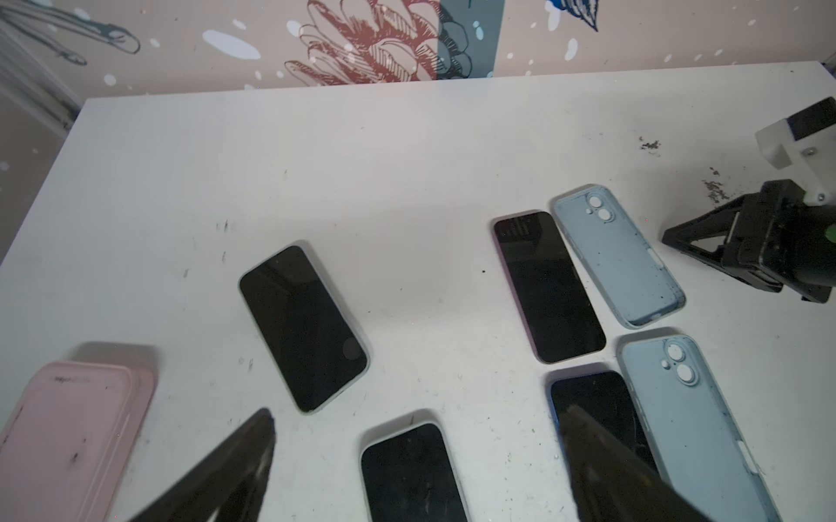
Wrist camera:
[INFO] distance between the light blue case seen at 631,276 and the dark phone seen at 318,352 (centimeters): 33
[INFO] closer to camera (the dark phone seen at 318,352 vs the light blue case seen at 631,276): dark phone
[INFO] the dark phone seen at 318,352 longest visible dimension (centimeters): 14
